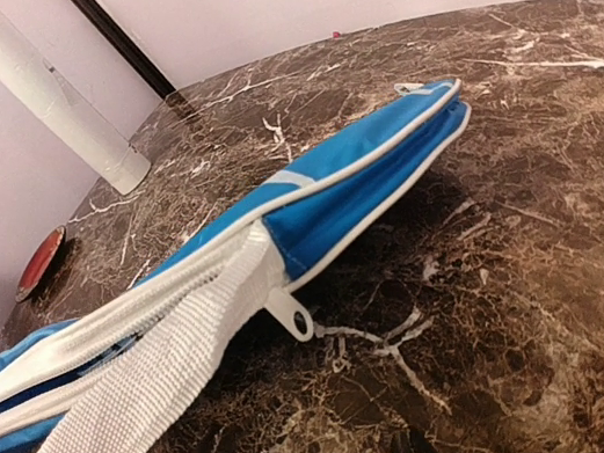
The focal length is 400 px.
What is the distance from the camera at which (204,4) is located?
1.931 feet

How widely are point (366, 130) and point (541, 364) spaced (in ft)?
0.403

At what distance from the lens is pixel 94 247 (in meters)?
0.503

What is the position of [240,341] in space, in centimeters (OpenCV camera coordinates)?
(-4.0, 7.4, 24.8)

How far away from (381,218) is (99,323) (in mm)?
189

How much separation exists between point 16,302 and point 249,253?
74.7 cm

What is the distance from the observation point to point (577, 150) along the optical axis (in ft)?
0.635

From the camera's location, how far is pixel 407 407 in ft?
0.541

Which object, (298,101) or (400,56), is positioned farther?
(298,101)

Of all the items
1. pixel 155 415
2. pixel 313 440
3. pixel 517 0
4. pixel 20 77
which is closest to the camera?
pixel 155 415

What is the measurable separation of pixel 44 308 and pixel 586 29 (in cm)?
72.5

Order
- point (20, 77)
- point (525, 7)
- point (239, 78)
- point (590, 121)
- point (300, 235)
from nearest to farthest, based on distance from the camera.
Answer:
point (300, 235), point (590, 121), point (525, 7), point (20, 77), point (239, 78)

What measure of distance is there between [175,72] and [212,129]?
1.269 ft

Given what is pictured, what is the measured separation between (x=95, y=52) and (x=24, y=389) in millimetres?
845

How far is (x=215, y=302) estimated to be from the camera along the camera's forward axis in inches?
3.38

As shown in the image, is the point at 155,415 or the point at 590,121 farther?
the point at 590,121

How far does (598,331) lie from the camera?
0.441ft

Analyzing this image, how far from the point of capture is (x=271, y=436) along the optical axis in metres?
0.192

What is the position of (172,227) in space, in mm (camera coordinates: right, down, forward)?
(-135, 1, 398)

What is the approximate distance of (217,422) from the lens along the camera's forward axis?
8.51 inches

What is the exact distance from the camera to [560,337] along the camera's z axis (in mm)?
144

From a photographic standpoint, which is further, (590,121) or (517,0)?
(517,0)

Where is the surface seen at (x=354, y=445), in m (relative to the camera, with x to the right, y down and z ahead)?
(0.024, 0.103, 0.166)
